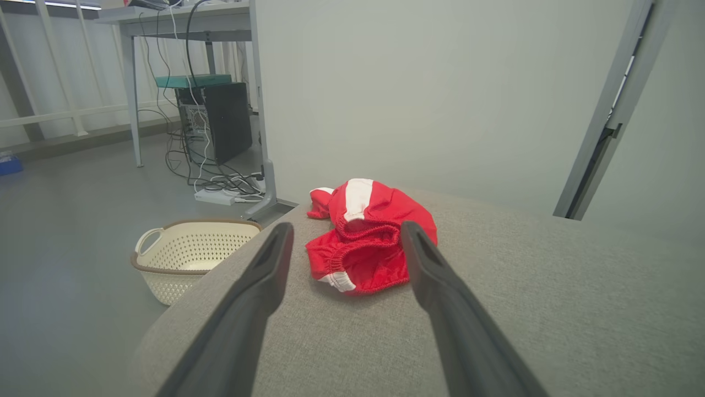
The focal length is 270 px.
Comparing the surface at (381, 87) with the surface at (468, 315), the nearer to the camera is the surface at (468, 315).
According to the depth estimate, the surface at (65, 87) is 142.5cm from the camera.
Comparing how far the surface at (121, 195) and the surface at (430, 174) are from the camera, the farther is the surface at (121, 195).
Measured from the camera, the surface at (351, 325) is 24.3cm away.
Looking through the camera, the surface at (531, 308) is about 25.6cm away.
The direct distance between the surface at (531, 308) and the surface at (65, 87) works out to 227.1cm.
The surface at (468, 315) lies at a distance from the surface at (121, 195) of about 162.8cm.
